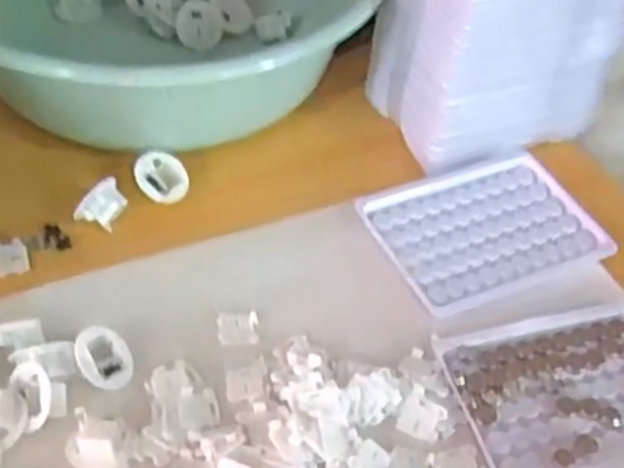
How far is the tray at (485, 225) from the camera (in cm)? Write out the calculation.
Endpoints: (357, 205), (614, 252)
Real size ~ 15.8 cm
Size in the image = sqrt((614 - 357)**2 + (252 - 205)**2) = 261 px
Focal length ~ 840 px
Depth = focal length * real size / size in the image = 840 * 15.8 / 261 = 50.9 cm
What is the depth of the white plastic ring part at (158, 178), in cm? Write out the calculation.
Endpoints: (133, 177), (189, 177)
Real size ~ 3.4 cm
Size in the image = 189 - 133 = 56 px
Depth = focal length * real size / size in the image = 840 * 3.4 / 56 = 51.0 cm
